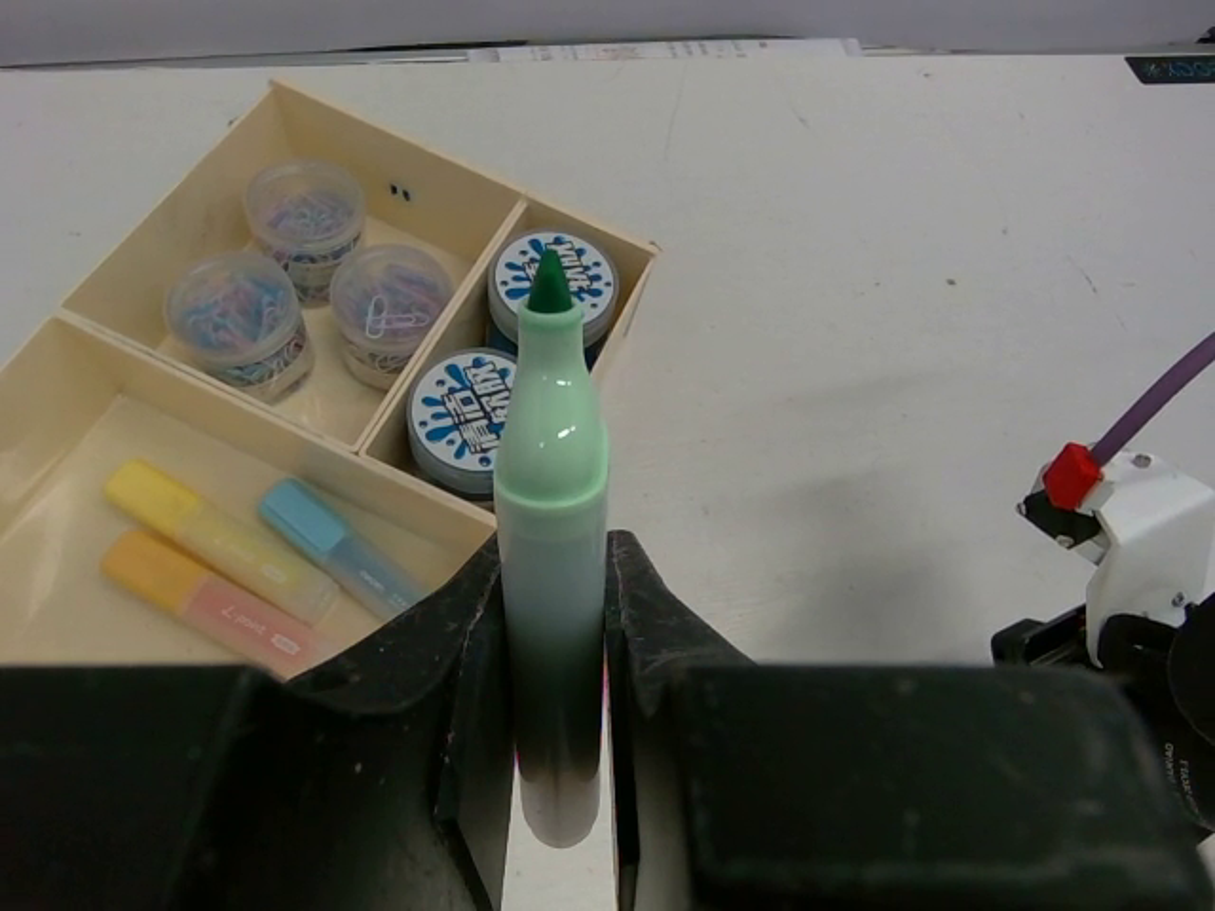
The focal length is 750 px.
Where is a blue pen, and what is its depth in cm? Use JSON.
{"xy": [293, 511], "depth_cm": 35.1}
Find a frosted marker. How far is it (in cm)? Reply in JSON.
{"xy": [551, 473], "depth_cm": 8.7}
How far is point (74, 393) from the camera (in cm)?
34.6
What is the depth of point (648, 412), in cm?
42.6
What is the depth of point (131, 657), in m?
0.33
